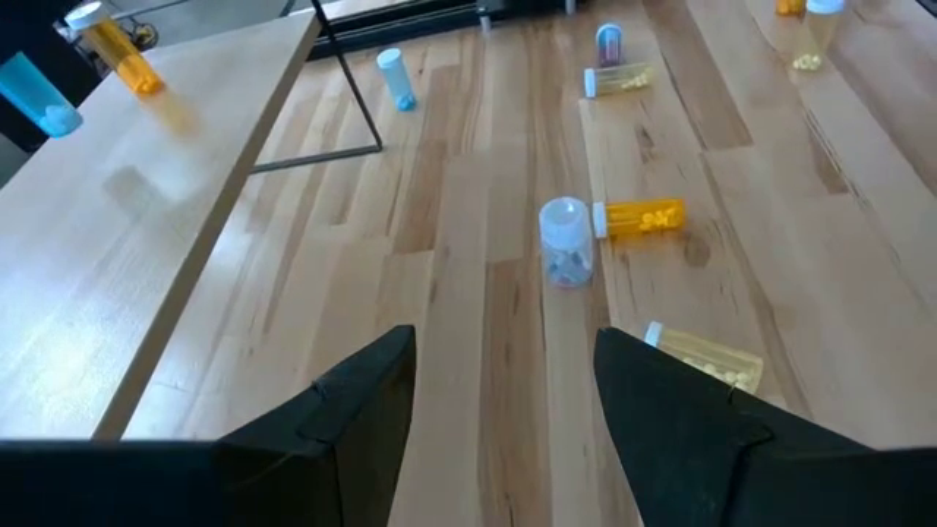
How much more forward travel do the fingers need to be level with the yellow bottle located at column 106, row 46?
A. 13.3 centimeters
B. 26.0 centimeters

B

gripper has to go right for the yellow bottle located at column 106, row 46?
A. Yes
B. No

B

